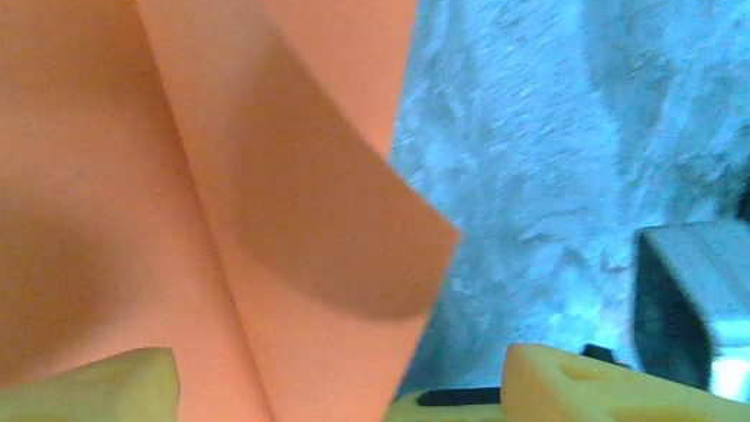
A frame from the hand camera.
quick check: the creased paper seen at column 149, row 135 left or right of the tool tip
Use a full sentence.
To bring the tool in line with the creased paper seen at column 149, row 135, nudge it left.
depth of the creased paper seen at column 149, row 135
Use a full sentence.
The creased paper seen at column 149, row 135 appears at a camera distance of 10 cm.
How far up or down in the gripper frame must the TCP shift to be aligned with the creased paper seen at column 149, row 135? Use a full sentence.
In the eye-in-hand camera, the up/down gap between the gripper's aim and the creased paper seen at column 149, row 135 is 3 cm up.
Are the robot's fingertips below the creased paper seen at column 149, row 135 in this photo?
Yes.
